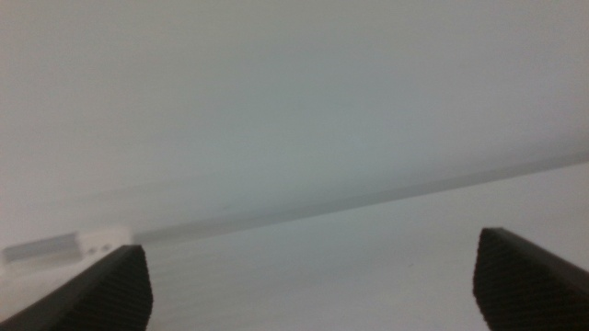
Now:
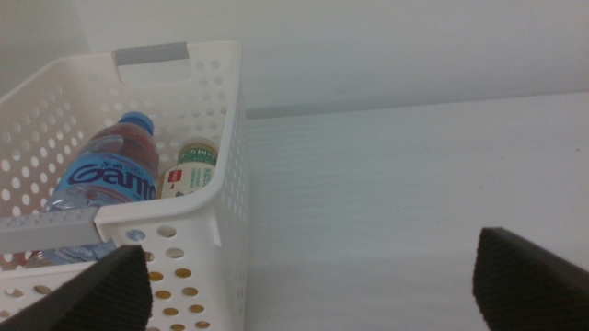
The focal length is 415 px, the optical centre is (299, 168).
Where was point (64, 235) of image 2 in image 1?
out of view
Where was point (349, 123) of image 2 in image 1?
[233, 239]
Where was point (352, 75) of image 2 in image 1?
[232, 192]
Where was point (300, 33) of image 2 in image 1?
[181, 166]
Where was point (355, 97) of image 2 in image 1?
[237, 207]
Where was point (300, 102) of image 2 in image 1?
[187, 217]
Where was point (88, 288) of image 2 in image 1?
on the gripper
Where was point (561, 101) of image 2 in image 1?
[399, 202]
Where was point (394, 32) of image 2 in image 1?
[264, 159]
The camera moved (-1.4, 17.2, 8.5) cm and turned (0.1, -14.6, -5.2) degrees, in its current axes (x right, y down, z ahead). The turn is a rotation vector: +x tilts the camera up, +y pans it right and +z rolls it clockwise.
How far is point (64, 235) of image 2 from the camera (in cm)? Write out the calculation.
Same point in image 1: out of view, so can't triangulate
Estimated depth ~ 19.9 cm
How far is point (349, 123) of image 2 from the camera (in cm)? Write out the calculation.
Same point in image 1: (233, 239)
Lens distortion: small
With the camera's turn undone = (233, 239) rotated by (-0.1, 14.6, 5.2) degrees = (333, 238)
Parallax in y = 238 - 123 = 115 px
Pixels from centre = 238 - 168 = 70 px
Depth = (focal length * move down - pixels from centre * move ahead) / parallax = (415 * 17.2 - 70 * 8.5) / 115 = (7138 - 595) / 115 = 6543 / 115 = 56.9 cm
